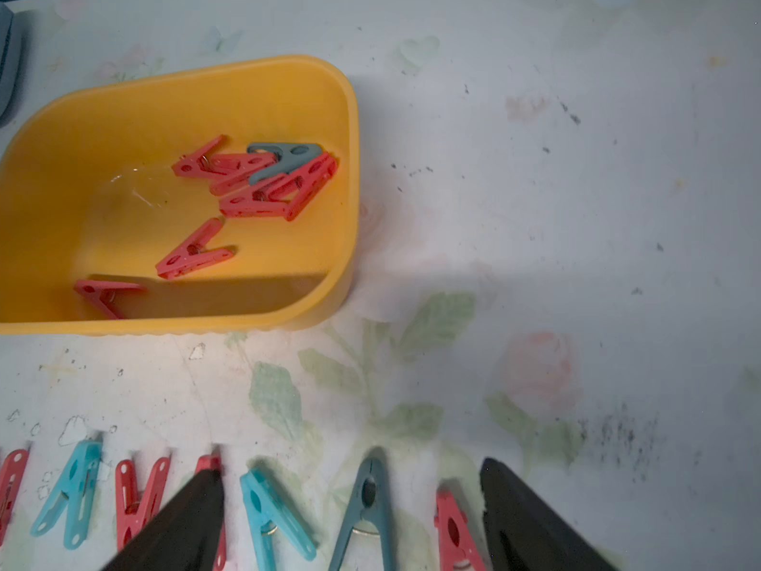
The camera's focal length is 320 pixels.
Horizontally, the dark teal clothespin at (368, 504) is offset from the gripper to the right.
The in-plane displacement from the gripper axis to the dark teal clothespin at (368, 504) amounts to 14 millimetres to the right and 90 millimetres down.
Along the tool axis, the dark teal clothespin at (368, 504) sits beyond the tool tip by 50 millimetres.
